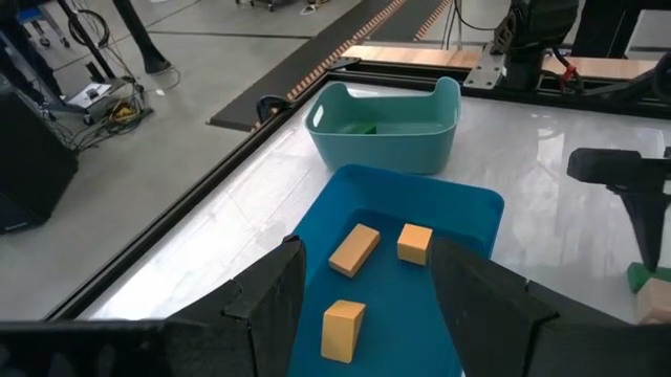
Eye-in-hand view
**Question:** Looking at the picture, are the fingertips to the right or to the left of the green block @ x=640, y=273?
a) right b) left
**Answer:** b

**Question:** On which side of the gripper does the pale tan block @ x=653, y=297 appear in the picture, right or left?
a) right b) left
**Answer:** a

